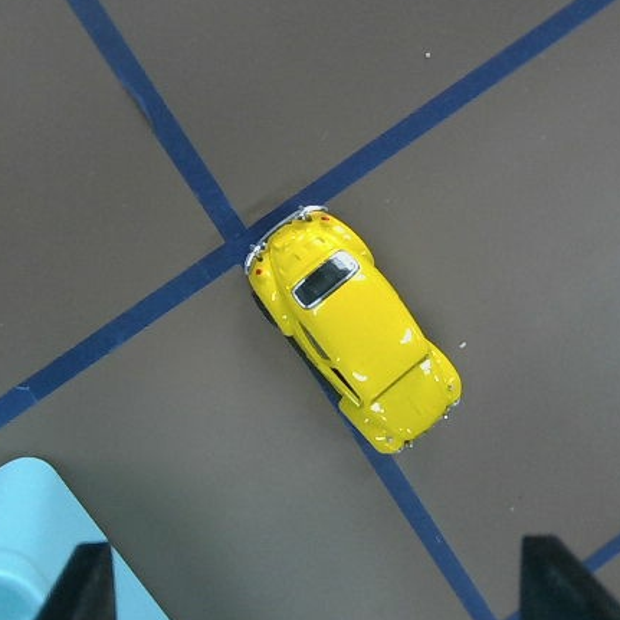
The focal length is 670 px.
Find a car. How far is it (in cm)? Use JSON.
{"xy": [320, 286], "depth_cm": 24.4}
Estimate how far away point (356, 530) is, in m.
0.303
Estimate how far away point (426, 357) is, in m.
0.258
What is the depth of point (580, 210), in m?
0.294
